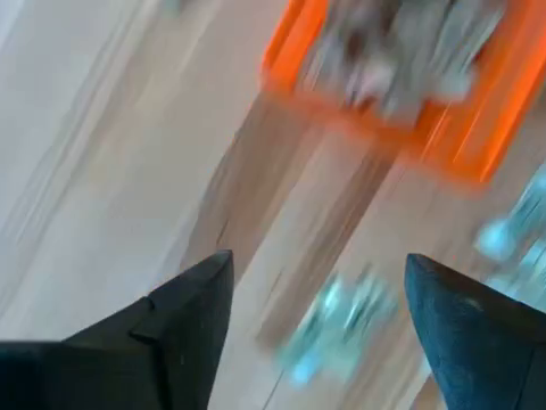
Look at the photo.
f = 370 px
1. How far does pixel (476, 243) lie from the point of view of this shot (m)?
Looks like 0.218 m.
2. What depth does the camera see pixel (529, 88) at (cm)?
Maybe 15.7 cm.
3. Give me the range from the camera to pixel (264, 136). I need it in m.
The camera is 0.214 m from pixel (264, 136).
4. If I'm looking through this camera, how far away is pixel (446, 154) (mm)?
It's about 193 mm away.
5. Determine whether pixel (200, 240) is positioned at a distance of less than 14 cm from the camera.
No.
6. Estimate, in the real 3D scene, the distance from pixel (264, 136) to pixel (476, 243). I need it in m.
About 0.144 m apart.
